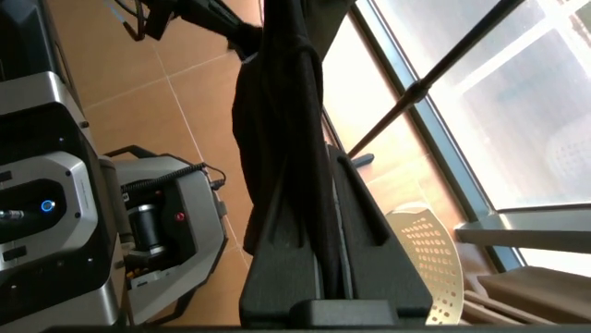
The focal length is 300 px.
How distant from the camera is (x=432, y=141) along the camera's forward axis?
4.422 ft

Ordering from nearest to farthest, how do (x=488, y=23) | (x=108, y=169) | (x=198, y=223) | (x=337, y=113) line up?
(x=488, y=23), (x=108, y=169), (x=198, y=223), (x=337, y=113)

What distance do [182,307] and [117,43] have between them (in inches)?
46.07

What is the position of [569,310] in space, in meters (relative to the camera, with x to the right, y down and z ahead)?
(0.759, 0.393, 0.811)

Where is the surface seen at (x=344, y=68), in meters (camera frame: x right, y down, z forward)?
(0.238, -0.464, 1.398)

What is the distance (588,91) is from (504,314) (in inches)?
29.64

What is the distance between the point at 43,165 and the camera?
1.316 feet

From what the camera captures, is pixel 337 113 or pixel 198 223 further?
pixel 337 113

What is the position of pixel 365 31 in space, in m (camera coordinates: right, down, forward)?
(0.344, -0.658, 1.435)

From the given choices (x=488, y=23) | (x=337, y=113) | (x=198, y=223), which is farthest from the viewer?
(x=337, y=113)

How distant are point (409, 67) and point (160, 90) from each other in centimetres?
114.5

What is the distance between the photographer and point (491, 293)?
45.19 inches

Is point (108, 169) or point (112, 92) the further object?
point (112, 92)

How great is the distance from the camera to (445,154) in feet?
4.352

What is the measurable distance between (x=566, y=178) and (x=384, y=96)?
2.398 ft

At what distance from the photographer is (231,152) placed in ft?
4.278

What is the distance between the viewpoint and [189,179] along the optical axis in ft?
3.301

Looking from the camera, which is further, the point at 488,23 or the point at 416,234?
the point at 416,234

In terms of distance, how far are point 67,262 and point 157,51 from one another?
1.204m

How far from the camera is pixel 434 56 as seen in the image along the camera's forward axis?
1.341m

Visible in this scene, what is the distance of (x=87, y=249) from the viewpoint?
0.400 metres

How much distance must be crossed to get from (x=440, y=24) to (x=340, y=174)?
1397 millimetres

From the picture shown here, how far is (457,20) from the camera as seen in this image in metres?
1.133
